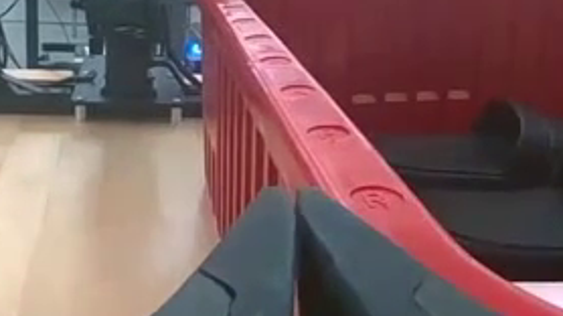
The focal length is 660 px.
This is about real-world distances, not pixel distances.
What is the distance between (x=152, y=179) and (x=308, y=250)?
51.2cm

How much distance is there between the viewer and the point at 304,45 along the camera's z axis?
607 millimetres

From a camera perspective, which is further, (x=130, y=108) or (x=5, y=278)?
(x=130, y=108)

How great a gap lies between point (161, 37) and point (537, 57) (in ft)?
1.28

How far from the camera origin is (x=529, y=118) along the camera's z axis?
566mm

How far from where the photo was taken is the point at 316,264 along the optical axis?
91 millimetres

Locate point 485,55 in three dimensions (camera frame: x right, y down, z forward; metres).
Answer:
(0.194, -0.099, 0.648)

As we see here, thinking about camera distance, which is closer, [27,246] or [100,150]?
[27,246]

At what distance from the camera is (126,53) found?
726mm

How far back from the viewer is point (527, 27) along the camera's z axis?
25.45 inches

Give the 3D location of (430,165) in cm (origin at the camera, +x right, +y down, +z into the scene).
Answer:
(12.3, 0.5, 56.7)

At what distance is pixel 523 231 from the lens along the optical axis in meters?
0.46

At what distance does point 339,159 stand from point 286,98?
1.75 inches

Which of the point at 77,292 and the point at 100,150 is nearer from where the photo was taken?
the point at 77,292

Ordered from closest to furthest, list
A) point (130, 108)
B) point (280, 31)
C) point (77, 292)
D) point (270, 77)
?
point (270, 77), point (77, 292), point (280, 31), point (130, 108)

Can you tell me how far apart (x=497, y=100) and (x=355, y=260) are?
1.816 ft

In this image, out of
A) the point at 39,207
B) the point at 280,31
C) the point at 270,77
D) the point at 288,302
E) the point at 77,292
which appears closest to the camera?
the point at 288,302

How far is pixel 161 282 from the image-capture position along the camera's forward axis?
0.44m

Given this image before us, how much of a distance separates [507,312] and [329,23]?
20.72 inches

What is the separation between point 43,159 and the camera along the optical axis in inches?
24.08

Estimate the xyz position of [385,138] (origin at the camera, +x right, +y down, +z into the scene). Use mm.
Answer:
(94, -19, 618)

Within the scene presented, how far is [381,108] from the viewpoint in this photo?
646 mm

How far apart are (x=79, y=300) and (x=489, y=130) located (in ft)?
1.29
